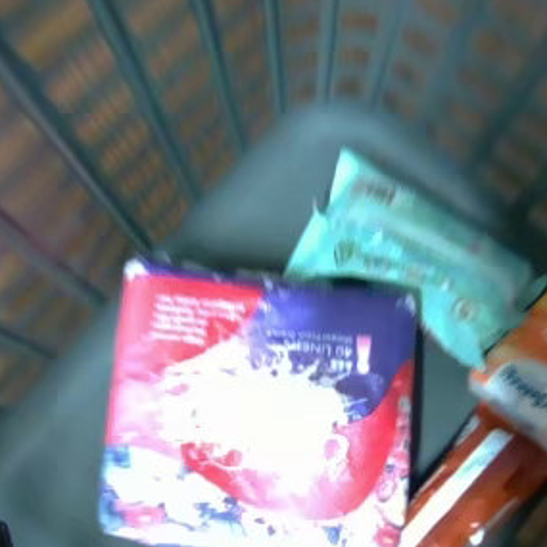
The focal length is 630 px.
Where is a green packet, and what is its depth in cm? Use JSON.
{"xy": [386, 238], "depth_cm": 30.4}
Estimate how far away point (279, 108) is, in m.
0.316
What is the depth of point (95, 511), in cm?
30.9
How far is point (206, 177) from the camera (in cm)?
30.7
